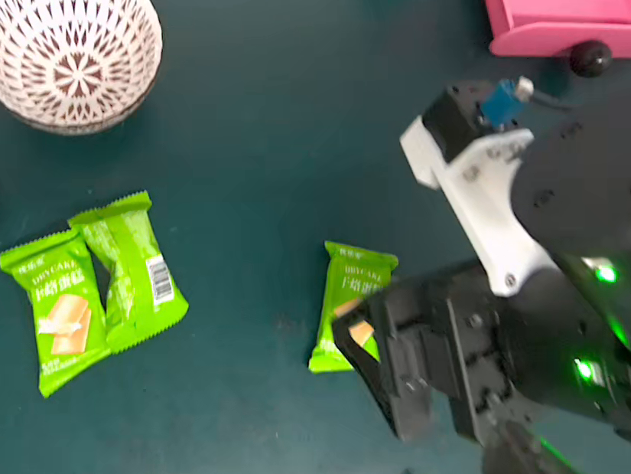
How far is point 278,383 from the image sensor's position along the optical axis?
34.2cm

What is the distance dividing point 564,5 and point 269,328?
0.377 meters

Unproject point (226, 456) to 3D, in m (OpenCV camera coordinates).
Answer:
(-0.056, 0.120, 0.323)

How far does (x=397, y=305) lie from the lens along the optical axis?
238mm

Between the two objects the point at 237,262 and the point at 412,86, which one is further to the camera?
the point at 412,86

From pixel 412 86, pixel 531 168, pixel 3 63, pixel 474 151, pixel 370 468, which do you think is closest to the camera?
pixel 531 168

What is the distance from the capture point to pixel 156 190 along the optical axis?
33.9cm

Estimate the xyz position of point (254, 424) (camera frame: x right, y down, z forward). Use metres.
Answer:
(-0.040, 0.105, 0.332)

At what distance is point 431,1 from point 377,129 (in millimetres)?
137

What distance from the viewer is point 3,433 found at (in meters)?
0.284

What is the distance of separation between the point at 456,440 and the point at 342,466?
3.13 inches

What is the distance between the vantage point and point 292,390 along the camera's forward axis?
344 mm

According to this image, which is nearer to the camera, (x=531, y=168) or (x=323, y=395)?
(x=531, y=168)

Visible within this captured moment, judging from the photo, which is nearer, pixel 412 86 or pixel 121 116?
pixel 121 116

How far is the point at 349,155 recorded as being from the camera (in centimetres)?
39.4

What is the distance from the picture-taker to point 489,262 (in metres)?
0.226

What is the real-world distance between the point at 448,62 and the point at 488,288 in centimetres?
26.6

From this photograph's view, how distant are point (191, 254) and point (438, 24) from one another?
0.940ft

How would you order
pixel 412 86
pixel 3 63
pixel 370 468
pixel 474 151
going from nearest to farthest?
1. pixel 474 151
2. pixel 3 63
3. pixel 370 468
4. pixel 412 86

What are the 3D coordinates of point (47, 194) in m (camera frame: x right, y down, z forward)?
(-0.176, -0.025, 0.315)

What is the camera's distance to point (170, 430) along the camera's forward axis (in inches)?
12.39

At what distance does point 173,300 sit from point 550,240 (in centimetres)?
21.8

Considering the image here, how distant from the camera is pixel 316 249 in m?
0.369
